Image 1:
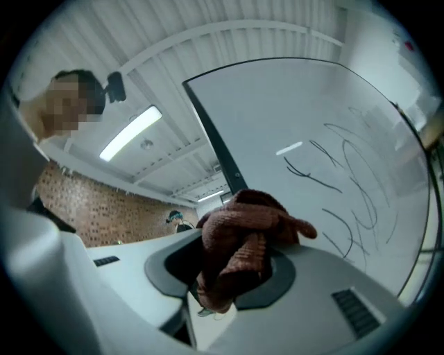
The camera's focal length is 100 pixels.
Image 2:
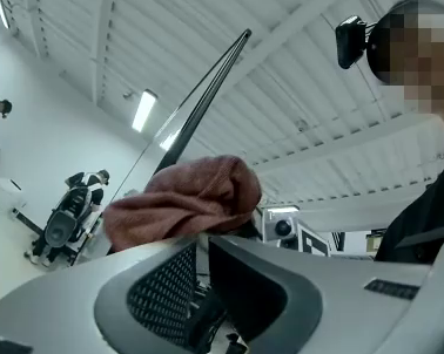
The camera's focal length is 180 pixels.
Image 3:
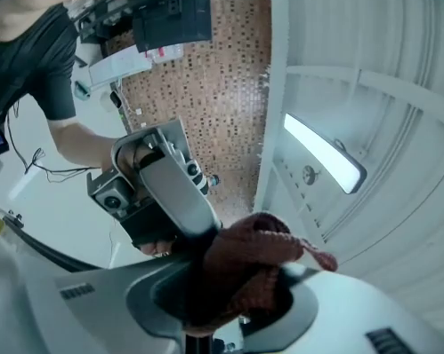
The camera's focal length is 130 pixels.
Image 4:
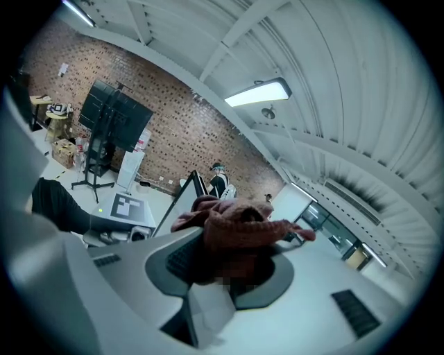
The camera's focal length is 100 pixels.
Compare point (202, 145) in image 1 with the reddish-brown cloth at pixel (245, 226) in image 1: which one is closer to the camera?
the reddish-brown cloth at pixel (245, 226) in image 1
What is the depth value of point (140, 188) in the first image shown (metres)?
2.22 meters
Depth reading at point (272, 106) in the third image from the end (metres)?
1.88 meters
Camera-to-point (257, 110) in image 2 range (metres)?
2.02 meters
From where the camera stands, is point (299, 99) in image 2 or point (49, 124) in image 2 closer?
point (299, 99) in image 2
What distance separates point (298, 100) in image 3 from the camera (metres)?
1.64 meters
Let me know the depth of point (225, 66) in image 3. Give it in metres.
1.50 meters
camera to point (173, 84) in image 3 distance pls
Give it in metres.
1.64 meters
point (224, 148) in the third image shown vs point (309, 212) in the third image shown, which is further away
point (224, 148) in the third image shown
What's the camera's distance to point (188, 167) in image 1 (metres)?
2.69 meters
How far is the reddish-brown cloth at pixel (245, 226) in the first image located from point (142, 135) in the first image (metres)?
2.01 meters
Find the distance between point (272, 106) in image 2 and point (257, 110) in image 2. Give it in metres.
0.19 meters
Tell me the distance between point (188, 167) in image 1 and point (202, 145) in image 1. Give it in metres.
0.97 meters
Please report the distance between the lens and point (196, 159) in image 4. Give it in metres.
2.38 meters
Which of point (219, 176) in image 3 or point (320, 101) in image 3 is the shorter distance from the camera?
point (320, 101) in image 3
